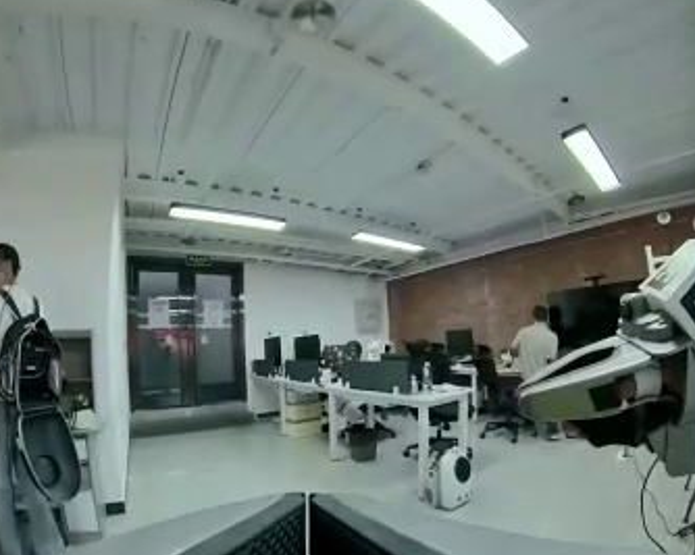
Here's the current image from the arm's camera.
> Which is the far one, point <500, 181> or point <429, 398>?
Point <500, 181>.
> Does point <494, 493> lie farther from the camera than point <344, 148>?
No.
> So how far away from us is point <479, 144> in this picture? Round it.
6 feet.
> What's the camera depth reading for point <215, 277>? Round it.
11 feet.
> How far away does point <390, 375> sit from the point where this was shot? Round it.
5 feet.
